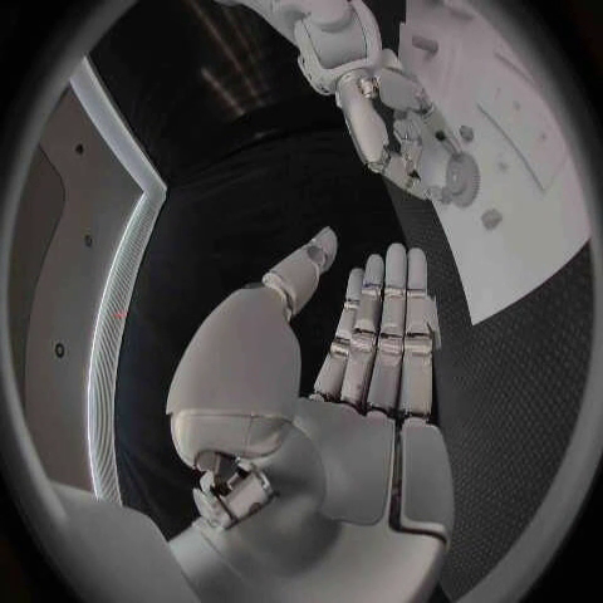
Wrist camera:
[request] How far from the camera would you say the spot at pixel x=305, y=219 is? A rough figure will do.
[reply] 82 centimeters
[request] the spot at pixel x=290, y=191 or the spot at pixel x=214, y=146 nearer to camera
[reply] the spot at pixel x=290, y=191
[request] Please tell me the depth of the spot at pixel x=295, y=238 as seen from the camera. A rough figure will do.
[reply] 80 centimeters
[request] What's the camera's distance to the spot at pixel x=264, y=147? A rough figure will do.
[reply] 111 centimeters
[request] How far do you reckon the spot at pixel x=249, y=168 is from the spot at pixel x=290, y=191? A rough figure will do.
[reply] 43 centimeters
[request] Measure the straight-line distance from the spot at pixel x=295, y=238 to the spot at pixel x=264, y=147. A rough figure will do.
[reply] 83 centimeters
